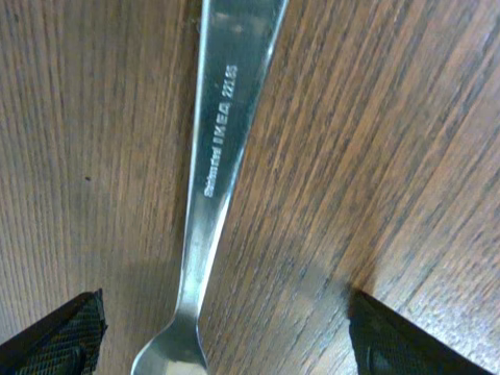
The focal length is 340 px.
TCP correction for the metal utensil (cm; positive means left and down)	(-0.3, -7.3)
